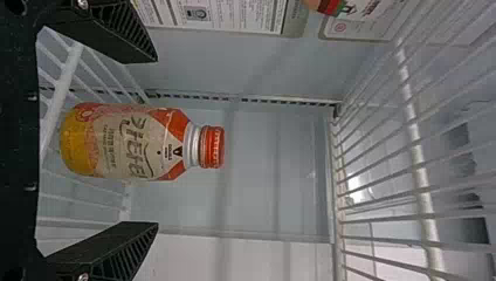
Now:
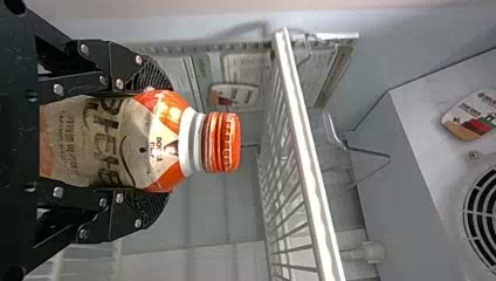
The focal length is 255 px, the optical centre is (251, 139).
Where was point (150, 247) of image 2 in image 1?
[168, 224]
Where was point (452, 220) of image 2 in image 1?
out of view
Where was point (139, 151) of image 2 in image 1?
moved
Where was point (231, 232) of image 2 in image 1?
[281, 222]
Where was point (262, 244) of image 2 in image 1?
[328, 246]
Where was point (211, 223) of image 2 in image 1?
[254, 204]
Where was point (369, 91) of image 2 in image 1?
out of view
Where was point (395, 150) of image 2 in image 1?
out of view
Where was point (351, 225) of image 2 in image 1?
[460, 241]
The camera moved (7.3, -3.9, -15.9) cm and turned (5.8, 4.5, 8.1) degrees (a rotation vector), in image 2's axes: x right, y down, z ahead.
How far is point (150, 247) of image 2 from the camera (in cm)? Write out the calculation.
Match in image 1: (168, 224)
Lens distortion: small
With the camera's turn undone = (168, 224) rotated by (-5.8, -4.5, -8.1) degrees = (157, 270)
Shift in y = 270 - 247 = 23 px
Pixels from centre = 270 - 139 = 131 px
Depth = (focal length * move down - pixels from centre * move ahead) / shift = (255 * (-3.9) - 131 * (-15.9)) / 23 = (-994.5 - (-2082.9)) / 23 = 1088.4 / 23 = 47.3 cm
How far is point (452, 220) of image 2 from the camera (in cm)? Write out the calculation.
Match in image 1: out of view, so can't triangulate
Estimated depth ~ 31.0 cm
